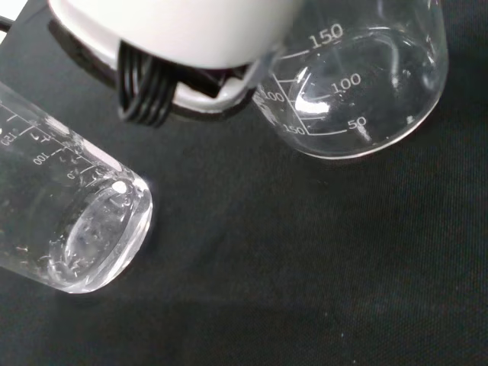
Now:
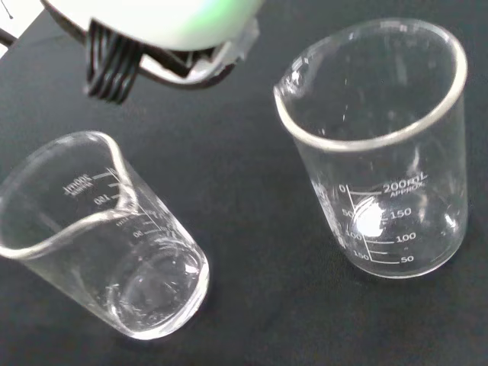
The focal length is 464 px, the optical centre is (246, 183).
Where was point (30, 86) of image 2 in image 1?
[21, 62]
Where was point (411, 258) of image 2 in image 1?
[362, 121]
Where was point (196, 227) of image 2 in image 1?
[146, 159]
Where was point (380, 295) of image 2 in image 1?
[340, 188]
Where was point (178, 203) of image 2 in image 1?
[131, 137]
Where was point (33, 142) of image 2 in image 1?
hidden
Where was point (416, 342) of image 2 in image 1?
[385, 240]
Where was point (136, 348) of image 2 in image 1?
[79, 304]
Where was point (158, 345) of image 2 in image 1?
[99, 297]
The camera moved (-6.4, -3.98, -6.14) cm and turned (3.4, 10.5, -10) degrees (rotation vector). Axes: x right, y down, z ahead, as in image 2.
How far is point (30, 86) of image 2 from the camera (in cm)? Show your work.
In image 1: (21, 62)
Lens distortion: small
Without the rotation = (21, 62) rotated by (-3.4, -10.5, 10) degrees = (-64, 31)
Shift in x = -64 - 30 = -94 px
Pixels from centre = -64 - 246 = -310 px
Depth = (focal length * move right - pixels from centre * move ahead) / shift = (464 * (-6.4) - (-310) * (-6.14)) / (-94) = (-2969.6 - 1903.4) / (-94) = -4873 / (-94) = 51.8 cm
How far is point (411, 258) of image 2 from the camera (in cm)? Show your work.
In image 1: (362, 121)
Lens distortion: small
Without the rotation = (362, 121) rotated by (-3.4, -10.5, 10) degrees = (281, 163)
Shift in x = 281 - 411 = -130 px
Pixels from centre = 281 - 246 = 35 px
Depth = (focal length * move right - pixels from centre * move ahead) / shift = (464 * (-6.4) - 35 * (-6.14)) / (-130) = (-2969.6 - (-214.9)) / (-130) = -2754.7 / (-130) = 21.2 cm
